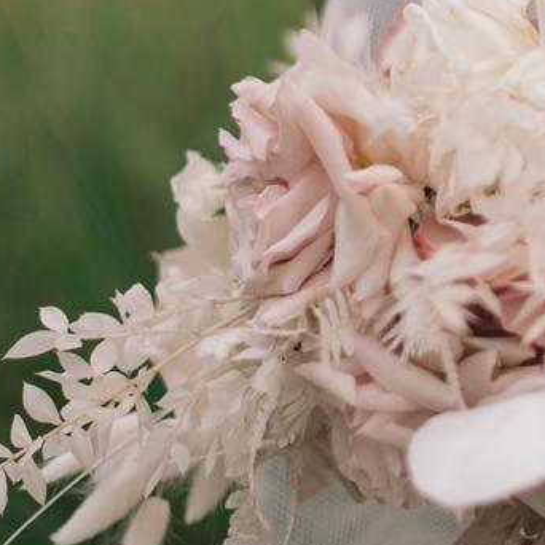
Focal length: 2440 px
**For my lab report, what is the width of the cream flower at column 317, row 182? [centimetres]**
8.9 cm

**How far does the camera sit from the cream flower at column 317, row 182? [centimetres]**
82.3 cm

